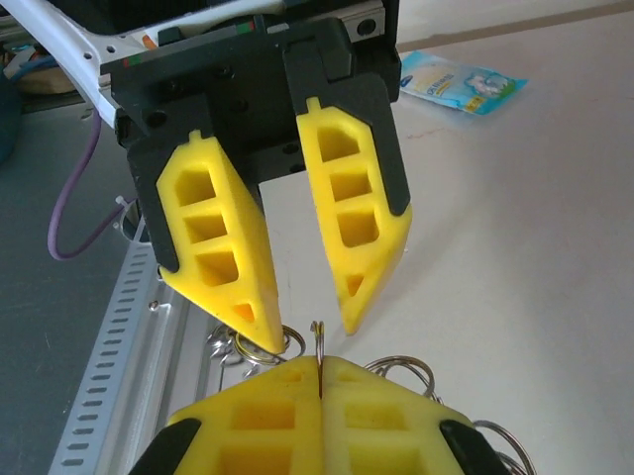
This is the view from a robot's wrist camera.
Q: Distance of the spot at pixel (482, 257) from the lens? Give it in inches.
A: The spot at pixel (482, 257) lies at roughly 13.4 in from the camera.
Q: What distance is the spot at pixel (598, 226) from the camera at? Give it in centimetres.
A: Along the camera's viewing axis, the spot at pixel (598, 226) is 33.7 cm out.
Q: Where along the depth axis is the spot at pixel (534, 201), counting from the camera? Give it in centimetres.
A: Looking through the camera, the spot at pixel (534, 201) is about 36.6 cm away.
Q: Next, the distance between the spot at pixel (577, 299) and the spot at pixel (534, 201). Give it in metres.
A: The Euclidean distance from the spot at pixel (577, 299) to the spot at pixel (534, 201) measures 0.105 m.
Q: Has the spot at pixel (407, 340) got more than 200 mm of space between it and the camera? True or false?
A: true
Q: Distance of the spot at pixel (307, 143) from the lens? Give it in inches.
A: The spot at pixel (307, 143) has a depth from the camera of 4.2 in.
